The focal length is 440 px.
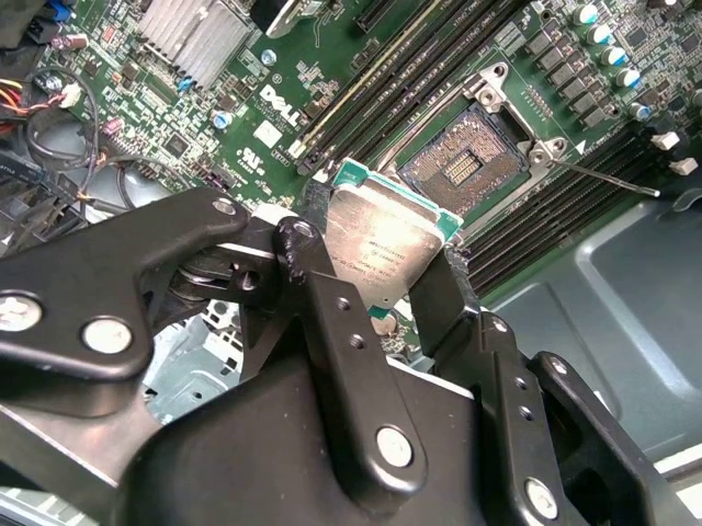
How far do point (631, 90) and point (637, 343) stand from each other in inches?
5.28

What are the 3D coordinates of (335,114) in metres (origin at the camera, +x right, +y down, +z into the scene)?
(-0.008, -0.083, 0.245)

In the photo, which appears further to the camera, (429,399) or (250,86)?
(250,86)

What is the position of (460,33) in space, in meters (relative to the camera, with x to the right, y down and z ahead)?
(0.057, -0.117, 0.221)

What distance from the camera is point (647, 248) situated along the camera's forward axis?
0.794ft

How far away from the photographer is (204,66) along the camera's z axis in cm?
23.3

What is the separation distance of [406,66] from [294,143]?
0.242 feet

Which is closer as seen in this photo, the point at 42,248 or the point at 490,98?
the point at 42,248

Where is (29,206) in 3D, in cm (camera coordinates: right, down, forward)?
(-16.5, -2.8, 22.1)

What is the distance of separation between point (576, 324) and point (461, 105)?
0.137m

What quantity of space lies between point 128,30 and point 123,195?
3.80 inches

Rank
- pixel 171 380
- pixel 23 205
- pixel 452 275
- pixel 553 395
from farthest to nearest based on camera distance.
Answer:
1. pixel 171 380
2. pixel 23 205
3. pixel 452 275
4. pixel 553 395

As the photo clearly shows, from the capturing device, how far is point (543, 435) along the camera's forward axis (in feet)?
0.275

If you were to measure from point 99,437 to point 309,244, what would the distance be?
0.064 metres

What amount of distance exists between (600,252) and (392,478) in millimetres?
257

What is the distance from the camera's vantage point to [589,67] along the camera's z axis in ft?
0.738

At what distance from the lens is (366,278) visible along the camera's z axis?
6.06 inches

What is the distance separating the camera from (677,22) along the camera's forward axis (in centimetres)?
21.3

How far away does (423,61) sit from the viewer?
229 millimetres

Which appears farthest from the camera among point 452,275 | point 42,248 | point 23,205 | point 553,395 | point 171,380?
point 171,380

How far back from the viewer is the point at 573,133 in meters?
0.243

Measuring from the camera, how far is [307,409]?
0.232 feet

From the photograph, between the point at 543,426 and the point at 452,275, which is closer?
the point at 543,426
